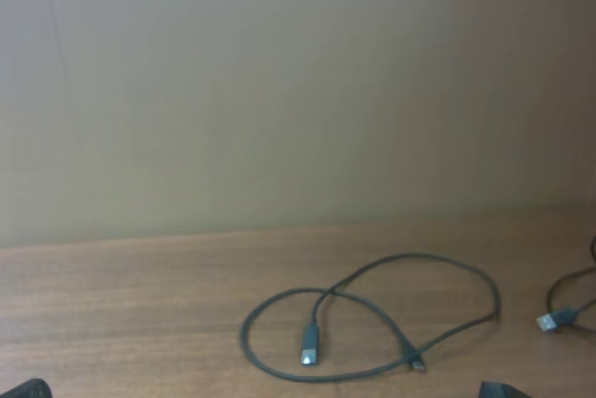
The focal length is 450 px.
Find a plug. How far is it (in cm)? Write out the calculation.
Location: (559, 317)
Edges: (540, 326), (576, 312)
Size in pixels = sqrt((576 - 540)^2 + (326 - 312)^2) = 39 px
True size: about 3.6 cm
Depth = focal length * true size / size in pixels = 450 * 3.6 / 39 = 41.5 cm
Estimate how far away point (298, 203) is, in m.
0.637
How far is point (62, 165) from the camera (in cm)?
59.9
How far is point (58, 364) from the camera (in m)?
0.396
